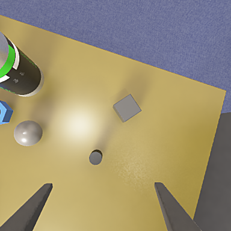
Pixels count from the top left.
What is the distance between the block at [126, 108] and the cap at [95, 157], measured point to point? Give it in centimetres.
9.4
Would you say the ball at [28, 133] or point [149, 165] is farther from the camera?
point [149, 165]
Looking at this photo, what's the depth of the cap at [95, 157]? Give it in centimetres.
26.3
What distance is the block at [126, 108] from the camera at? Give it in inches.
10.7
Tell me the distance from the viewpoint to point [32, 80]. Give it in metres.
0.258
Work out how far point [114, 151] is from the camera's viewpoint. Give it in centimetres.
29.7
